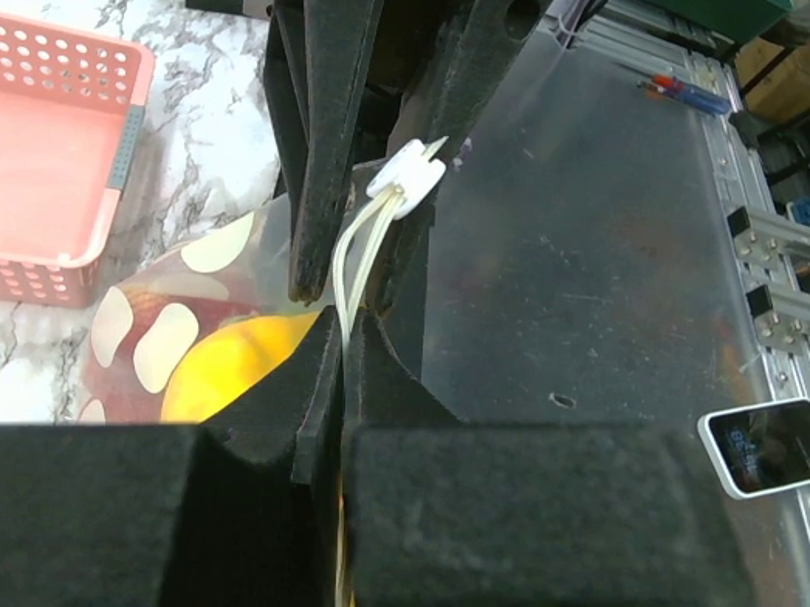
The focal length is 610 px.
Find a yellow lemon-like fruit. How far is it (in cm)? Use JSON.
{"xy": [234, 358], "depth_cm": 17.3}
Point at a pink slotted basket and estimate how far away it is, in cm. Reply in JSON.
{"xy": [10, 115], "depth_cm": 51.2}
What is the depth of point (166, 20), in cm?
62.5
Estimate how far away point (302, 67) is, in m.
0.16
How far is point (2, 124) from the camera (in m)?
0.51
